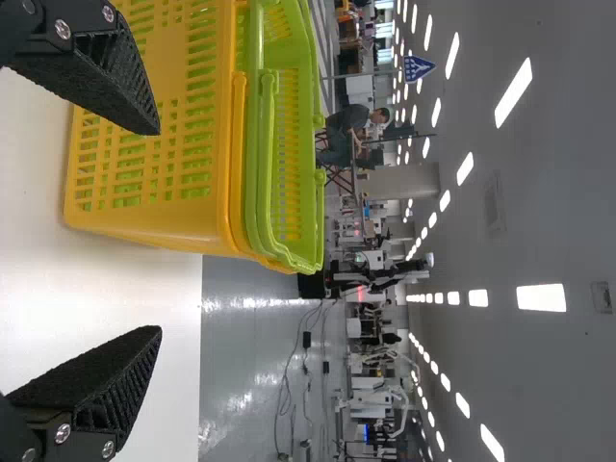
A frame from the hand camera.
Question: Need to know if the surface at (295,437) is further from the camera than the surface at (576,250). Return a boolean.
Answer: True

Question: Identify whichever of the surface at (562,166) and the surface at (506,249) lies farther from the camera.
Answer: The surface at (506,249) is more distant.

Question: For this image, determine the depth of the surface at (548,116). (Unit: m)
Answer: Maybe 3.66m.

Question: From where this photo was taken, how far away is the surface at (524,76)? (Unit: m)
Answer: I'd say 4.07m.

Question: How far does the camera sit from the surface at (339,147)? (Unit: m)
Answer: It's 4.79m away.

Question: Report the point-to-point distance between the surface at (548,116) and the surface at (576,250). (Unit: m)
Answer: About 1.33m apart.

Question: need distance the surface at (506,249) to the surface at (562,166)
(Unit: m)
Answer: approx 1.69m

